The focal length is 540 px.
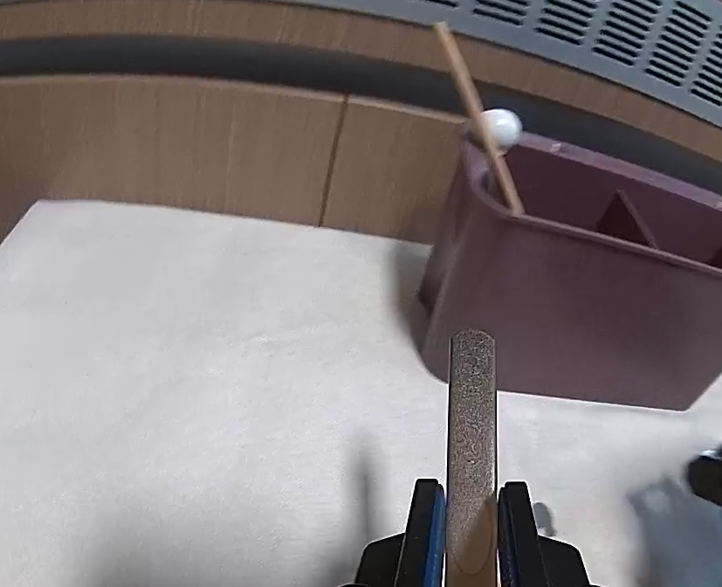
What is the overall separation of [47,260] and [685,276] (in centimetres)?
33.8

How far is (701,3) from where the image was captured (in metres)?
0.240

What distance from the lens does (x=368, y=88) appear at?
0.302 m

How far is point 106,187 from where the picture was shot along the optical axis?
0.328 metres

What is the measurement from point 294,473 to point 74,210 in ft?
0.771

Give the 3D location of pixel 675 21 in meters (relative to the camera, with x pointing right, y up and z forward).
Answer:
(0.174, 0.170, 0.250)

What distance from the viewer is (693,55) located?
10.34 inches

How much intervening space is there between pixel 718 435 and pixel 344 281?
247 millimetres

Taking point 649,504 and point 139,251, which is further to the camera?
point 139,251

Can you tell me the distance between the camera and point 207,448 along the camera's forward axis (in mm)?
214

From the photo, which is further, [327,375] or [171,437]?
[327,375]

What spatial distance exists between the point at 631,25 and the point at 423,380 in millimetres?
236

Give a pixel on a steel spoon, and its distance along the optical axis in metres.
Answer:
(471, 429), 0.112 metres

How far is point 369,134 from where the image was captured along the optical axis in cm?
31.4

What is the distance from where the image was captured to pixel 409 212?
0.345 metres

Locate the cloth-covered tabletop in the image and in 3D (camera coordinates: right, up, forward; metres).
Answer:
[117, 376], at (-0.116, -0.035, 0.232)

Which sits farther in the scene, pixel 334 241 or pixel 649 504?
pixel 334 241

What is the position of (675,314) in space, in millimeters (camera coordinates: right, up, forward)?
(149, -8, 225)

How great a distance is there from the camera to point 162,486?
0.196 m
